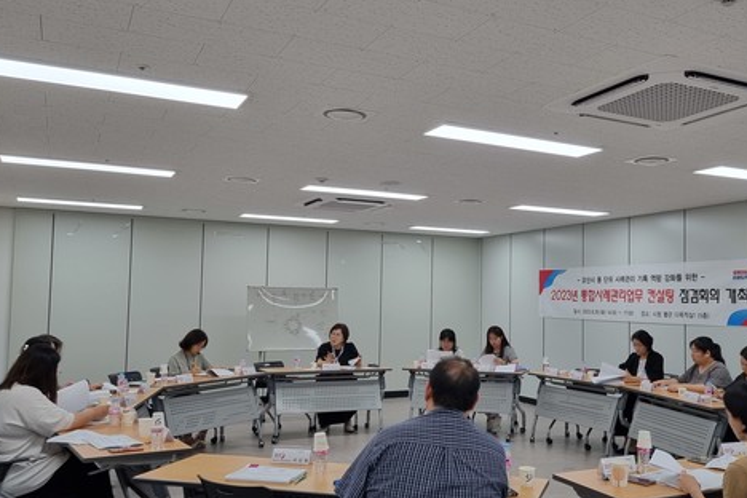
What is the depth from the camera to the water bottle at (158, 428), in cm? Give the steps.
Edges: (158, 412), (158, 449)
Actual size across the line of sight ≈ 18.7 cm
Size in the image = 449 - 412 = 37 px
Focal length ≈ 720 px
Distance = focal length * actual size / size in the image = 720 * 18.7 / 37 = 363.9 cm
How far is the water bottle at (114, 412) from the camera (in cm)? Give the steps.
Edges: (115, 396), (114, 425)
Actual size across the line of sight ≈ 17.8 cm
Size in the image = sqrt((115 - 114)^2 + (425 - 396)^2) = 29 px
Distance = focal length * actual size / size in the image = 720 * 17.8 / 29 = 441.9 cm
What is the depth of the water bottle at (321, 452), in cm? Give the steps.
Edges: (321, 430), (319, 475)
Actual size across the line of sight ≈ 20.2 cm
Size in the image = sqrt((321 - 319)^2 + (475 - 430)^2) = 45 px
Distance = focal length * actual size / size in the image = 720 * 20.2 / 45 = 323.2 cm
